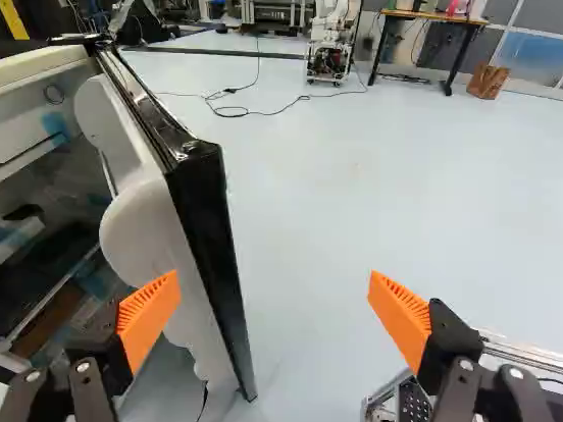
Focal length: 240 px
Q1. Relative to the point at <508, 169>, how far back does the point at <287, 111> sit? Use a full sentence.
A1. The point at <287, 111> is farther from the camera than the point at <508, 169> by 0.61 meters.

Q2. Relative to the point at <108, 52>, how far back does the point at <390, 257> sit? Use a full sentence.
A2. The point at <390, 257> is farther from the camera than the point at <108, 52> by 0.72 meters.

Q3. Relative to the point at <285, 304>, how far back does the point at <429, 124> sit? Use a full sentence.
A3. The point at <429, 124> is farther from the camera than the point at <285, 304> by 1.41 meters.

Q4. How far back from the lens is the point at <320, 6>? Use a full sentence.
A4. The point at <320, 6> appears at a camera distance of 2.62 meters.

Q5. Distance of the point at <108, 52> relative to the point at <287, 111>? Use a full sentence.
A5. Between the point at <287, 111> and the point at <108, 52>, the distance is 2.12 meters.

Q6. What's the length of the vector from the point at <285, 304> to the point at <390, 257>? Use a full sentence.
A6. Taking depth into account, the point at <285, 304> and the point at <390, 257> are 0.56 meters apart.

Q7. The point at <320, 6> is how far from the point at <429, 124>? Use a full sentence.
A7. Measured in 3D, the distance from the point at <429, 124> to the point at <320, 6> is 1.68 meters.

